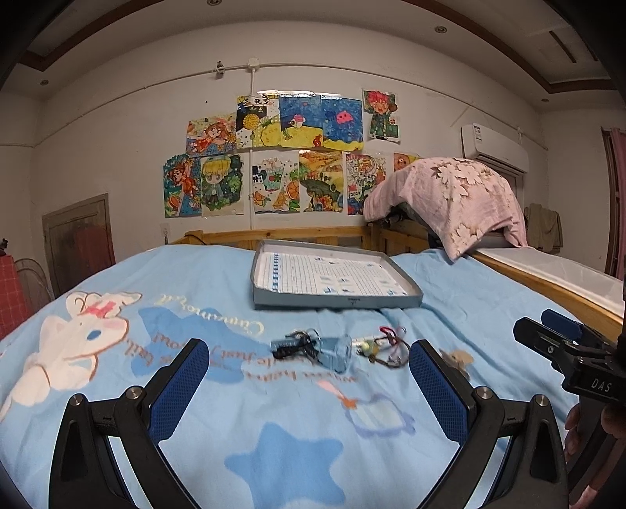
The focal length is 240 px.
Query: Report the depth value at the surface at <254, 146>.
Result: 1201 millimetres
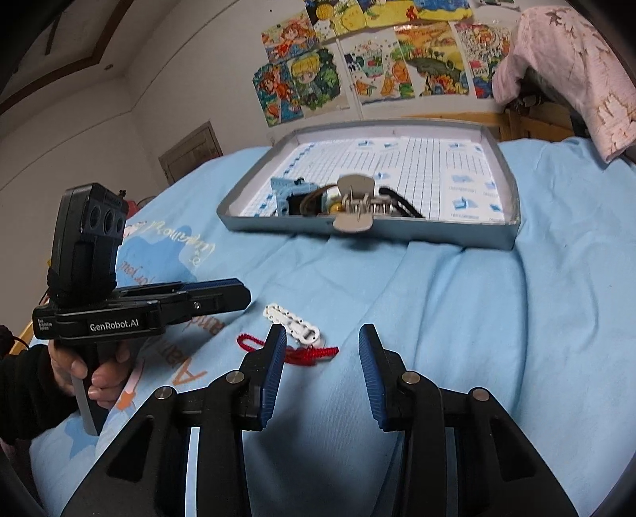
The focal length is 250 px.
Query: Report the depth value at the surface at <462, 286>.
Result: 137 millimetres
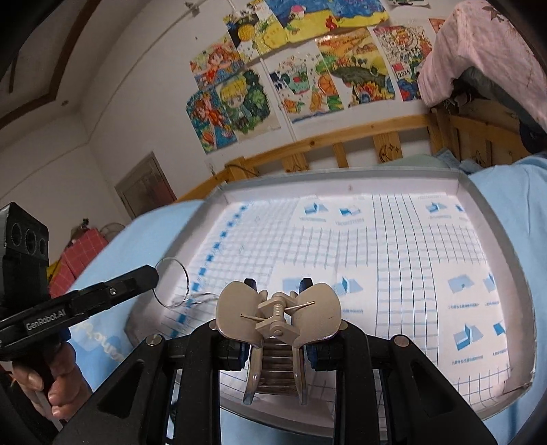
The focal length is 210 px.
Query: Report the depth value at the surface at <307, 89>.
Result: 785 millimetres
